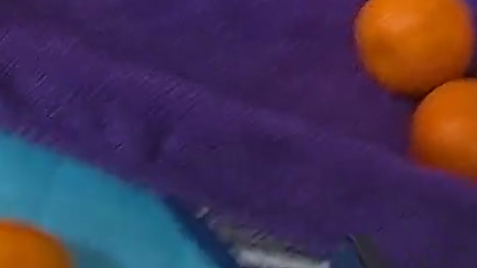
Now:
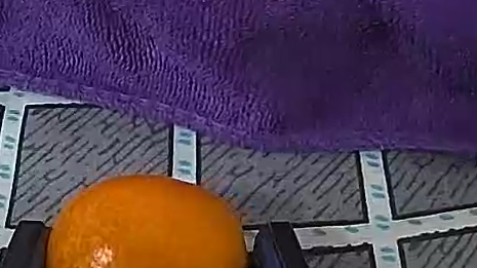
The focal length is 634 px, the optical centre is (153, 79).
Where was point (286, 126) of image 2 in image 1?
out of view
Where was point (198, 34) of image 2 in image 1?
out of view
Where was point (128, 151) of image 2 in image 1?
out of view
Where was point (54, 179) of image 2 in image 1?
out of view
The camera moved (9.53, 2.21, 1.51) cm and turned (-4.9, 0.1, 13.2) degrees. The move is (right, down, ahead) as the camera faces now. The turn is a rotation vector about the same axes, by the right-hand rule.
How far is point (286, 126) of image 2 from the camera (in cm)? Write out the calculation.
Match in image 1: out of view, so can't triangulate
Depth ≈ 13.7 cm
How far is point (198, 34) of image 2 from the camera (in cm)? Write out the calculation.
Match in image 1: out of view, so can't triangulate
Depth ≈ 13.2 cm
